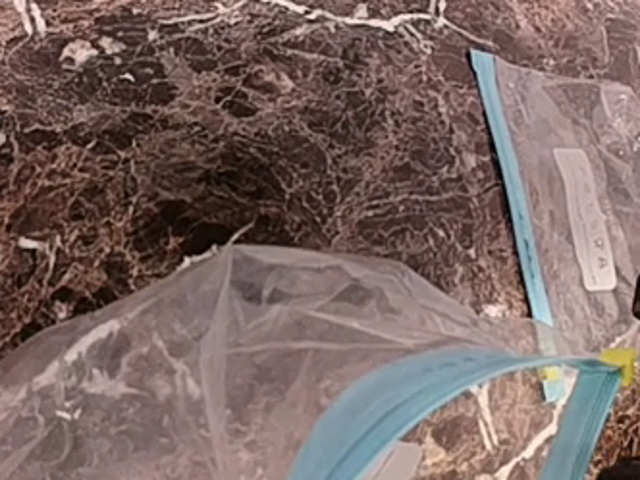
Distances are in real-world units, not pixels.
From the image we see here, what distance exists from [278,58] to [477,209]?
0.126 meters

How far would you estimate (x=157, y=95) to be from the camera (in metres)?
0.259

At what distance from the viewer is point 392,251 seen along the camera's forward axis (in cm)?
29.7

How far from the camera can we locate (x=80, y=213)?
0.228 metres

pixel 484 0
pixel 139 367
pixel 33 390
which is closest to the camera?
pixel 33 390

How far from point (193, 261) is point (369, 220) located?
8.7 cm

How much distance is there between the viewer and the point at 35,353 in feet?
0.671

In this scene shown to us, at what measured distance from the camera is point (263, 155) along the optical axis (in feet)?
0.905

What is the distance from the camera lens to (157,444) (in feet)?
0.706

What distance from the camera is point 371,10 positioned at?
0.341m

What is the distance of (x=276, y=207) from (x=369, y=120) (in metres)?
0.074

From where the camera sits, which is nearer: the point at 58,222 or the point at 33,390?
the point at 33,390

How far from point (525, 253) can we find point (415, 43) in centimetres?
12.7

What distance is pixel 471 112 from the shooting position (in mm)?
357

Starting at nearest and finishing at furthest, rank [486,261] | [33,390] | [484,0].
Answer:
1. [33,390]
2. [486,261]
3. [484,0]

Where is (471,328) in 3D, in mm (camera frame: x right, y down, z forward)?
(70, 40, 297)

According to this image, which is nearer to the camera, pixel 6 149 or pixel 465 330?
pixel 6 149

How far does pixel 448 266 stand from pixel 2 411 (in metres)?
0.207

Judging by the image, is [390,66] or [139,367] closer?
[139,367]

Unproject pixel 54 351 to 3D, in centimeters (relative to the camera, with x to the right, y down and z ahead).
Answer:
(-8.9, 3.8, 20.8)

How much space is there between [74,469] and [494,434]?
0.632 ft

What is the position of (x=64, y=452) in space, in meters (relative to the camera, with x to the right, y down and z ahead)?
(-0.084, 0.070, 0.200)

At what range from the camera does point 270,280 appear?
0.252 metres
